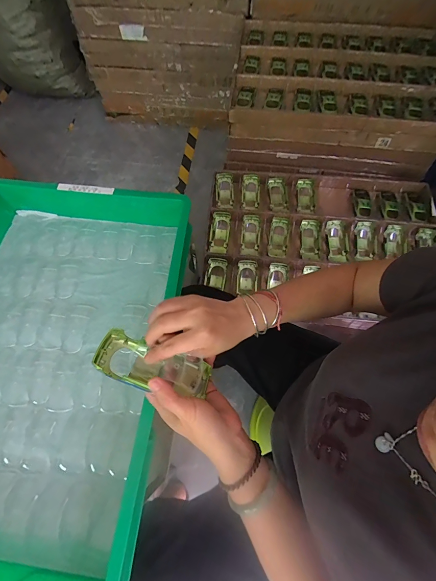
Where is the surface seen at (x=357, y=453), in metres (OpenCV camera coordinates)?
(0.119, 0.139, 0.246)

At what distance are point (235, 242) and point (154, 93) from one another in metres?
0.92

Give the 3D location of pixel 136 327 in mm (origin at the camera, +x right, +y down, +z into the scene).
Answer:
(-136, 61, 476)

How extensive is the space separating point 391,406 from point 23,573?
1.493ft

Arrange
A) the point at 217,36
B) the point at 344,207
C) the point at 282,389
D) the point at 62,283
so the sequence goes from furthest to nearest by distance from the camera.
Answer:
1. the point at 217,36
2. the point at 344,207
3. the point at 282,389
4. the point at 62,283

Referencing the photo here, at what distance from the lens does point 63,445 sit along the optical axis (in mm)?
410

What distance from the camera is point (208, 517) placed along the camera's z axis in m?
0.48

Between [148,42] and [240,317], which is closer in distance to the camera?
[240,317]

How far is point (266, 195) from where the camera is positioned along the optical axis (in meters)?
0.85

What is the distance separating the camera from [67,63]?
134.0 cm

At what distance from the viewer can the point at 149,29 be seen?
1.08 m

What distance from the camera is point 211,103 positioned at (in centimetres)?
127.5

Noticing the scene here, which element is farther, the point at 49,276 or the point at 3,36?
the point at 3,36

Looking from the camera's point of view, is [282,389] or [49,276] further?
[282,389]

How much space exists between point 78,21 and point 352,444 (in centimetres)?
155.6

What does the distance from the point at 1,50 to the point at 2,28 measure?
0.313 feet

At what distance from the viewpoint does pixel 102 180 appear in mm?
1291

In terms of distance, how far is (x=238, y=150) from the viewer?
922mm

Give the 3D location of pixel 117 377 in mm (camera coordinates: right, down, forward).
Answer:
(-114, 99, 328)

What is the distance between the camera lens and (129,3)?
1.02 metres

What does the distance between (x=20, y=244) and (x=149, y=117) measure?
3.629ft

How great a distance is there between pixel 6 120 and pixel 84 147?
46.6 centimetres

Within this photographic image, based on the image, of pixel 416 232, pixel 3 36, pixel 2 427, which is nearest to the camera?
pixel 2 427
